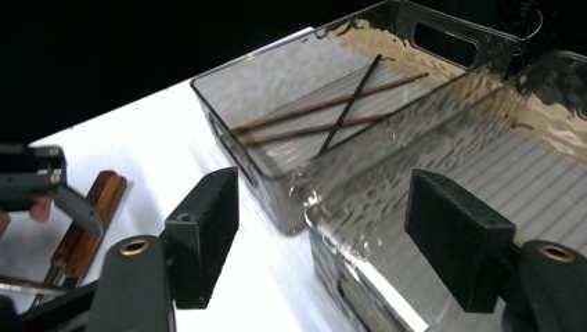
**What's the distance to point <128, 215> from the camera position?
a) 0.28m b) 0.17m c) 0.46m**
a

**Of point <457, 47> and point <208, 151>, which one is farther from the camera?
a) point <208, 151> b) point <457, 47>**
b

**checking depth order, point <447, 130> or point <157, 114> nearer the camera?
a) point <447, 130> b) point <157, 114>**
a

